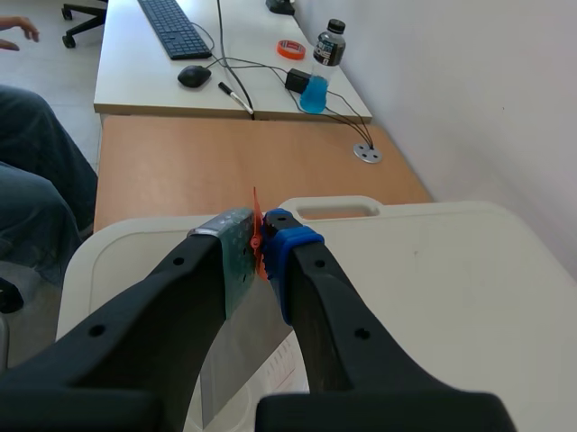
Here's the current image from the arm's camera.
Does the gap between the lens and the keyboard located at (175, 26) exceed 200 cm?
nope
Estimate how far from the lens the bottle located at (316, 67) is. Tell me briefly.
The bottle located at (316, 67) sits about 85.6 cm away.
Give me the depth of the point at (533, 58). Tell me briefly.
58.2 cm or so.
Work out which of the point at (117, 20) and the point at (317, 190) is closer to the camera. Tell me briefly.
It's the point at (317, 190).
If you measured straight from the keyboard located at (175, 26) to the bottle located at (316, 67) with a ruler, what would you get? Tell me briefly.
Approximately 47.8 cm.
